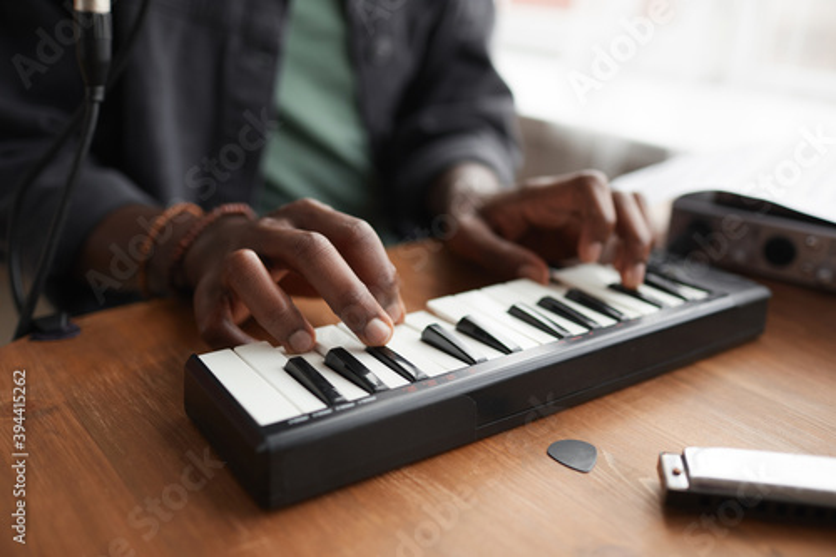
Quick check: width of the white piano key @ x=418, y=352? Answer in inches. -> About 0.7 inches, judging by the image.
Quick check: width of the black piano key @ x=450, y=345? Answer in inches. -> About 0.4 inches, judging by the image.
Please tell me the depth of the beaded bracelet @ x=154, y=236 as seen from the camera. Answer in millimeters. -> That's 804 millimeters.
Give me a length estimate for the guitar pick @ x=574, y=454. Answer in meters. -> My estimate is 0.027 meters.
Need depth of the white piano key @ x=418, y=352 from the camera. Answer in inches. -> It's about 25.1 inches away.
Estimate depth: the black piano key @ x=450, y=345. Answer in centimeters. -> The camera is 64.0 centimeters from the black piano key @ x=450, y=345.
